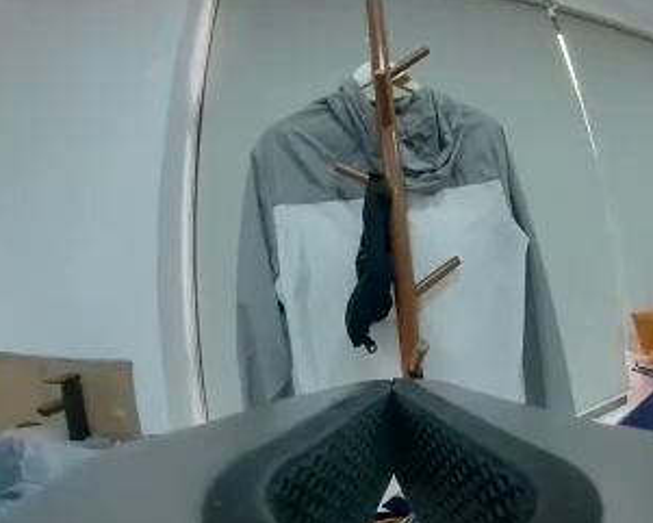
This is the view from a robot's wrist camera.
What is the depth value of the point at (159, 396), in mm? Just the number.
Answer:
842
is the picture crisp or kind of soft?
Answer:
it's kind of soft, with fine details a bit blurred.
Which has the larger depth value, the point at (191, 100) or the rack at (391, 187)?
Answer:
point at (191, 100)
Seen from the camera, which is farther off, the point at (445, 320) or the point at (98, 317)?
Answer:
point at (98, 317)
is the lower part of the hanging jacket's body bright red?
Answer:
no, the lower part of the jacket's body is white.
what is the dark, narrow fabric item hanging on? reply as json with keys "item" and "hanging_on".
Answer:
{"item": "dark narrow fabric item", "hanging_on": "a peg of the wooden coat rack"}
